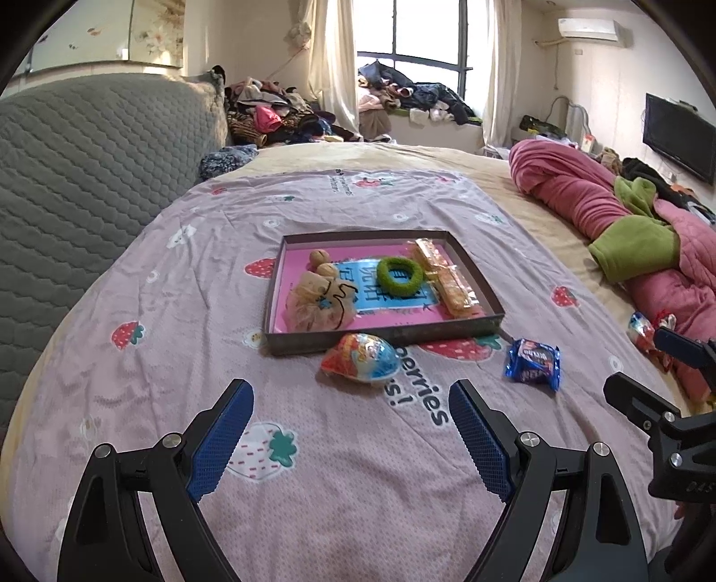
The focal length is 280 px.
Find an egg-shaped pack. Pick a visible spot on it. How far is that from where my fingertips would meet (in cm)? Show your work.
Where the fingertips would meet: at (353, 379), depth ≈ 13.1 cm
Egg-shaped pack: at (361, 357), depth ≈ 26.3 cm
Forward = object depth − fingertip depth = 26.3 − 13.1 = 13.2 cm
Right of the fingertips ≈ 0.8 cm
Down from the fingertips ≈ 1.3 cm
Straight-line distance = √(forward² + right² + down²) = √(13.2² + 0.8² + 1.3²) = 13.3 cm
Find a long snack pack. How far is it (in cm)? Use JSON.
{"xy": [447, 279], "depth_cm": 36.6}
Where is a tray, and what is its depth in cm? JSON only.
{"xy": [274, 286], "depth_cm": 37.0}
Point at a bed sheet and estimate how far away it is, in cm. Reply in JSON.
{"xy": [313, 492], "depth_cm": 19.0}
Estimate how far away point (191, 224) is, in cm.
55.1
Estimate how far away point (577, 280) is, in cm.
43.2
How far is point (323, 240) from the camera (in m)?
0.471
